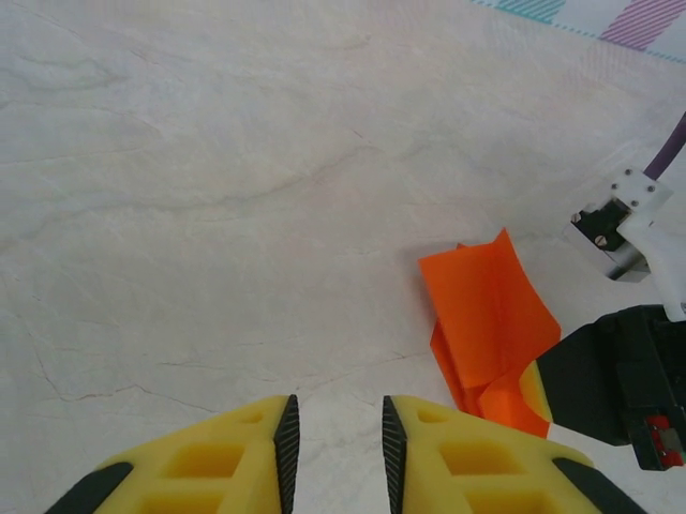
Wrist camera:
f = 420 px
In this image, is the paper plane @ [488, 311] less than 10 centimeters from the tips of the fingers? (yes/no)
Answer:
no
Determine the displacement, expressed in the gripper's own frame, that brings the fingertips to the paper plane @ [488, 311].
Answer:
right: 11.0 centimeters; down: 9.6 centimeters; forward: 18.9 centimeters
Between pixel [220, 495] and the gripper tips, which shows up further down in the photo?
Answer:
pixel [220, 495]
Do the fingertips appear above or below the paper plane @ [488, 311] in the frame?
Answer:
below
